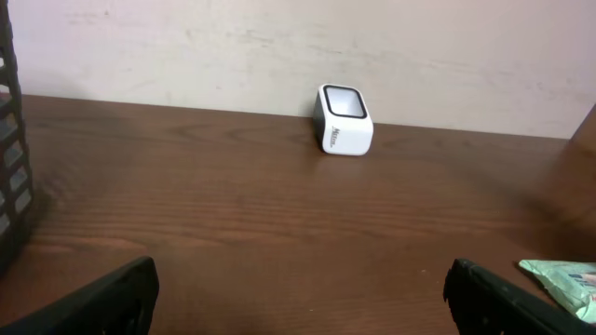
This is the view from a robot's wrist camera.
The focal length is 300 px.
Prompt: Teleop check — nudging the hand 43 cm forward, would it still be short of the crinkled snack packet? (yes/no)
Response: no

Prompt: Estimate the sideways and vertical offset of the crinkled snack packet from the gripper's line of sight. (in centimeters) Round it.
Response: 30 cm right, 18 cm down

